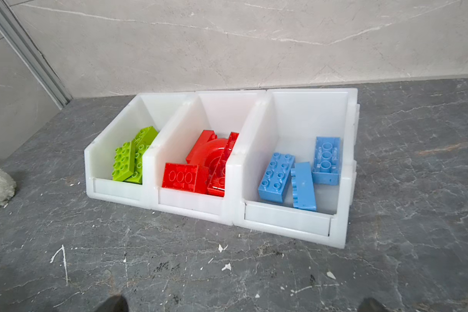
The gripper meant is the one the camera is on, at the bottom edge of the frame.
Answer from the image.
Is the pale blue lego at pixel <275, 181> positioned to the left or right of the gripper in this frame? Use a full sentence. Compared with the jaws, the pale blue lego at pixel <275, 181> is off to the right.
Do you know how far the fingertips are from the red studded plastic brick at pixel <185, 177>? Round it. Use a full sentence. Distance from the claw tips to the red studded plastic brick at pixel <185, 177> is estimated at 25 centimeters.
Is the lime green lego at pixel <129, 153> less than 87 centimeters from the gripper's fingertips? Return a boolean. true
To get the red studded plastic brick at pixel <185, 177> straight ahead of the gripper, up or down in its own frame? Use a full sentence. For pointing at the red studded plastic brick at pixel <185, 177>, the required vertical shift in the gripper's frame is down.
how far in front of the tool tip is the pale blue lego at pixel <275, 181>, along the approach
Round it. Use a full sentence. Counting only the direction the gripper points, the pale blue lego at pixel <275, 181> is ahead of the jaw tips by 22 centimeters.
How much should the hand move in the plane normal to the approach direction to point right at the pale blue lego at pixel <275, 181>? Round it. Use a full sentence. Aligning the claw with the pale blue lego at pixel <275, 181> in the gripper's frame takes 4 centimeters right and 8 centimeters down.
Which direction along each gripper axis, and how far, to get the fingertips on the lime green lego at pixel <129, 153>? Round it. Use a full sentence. The hand-frame displacement from the fingertips to the lime green lego at pixel <129, 153> is 17 centimeters left, 8 centimeters down and 30 centimeters forward.
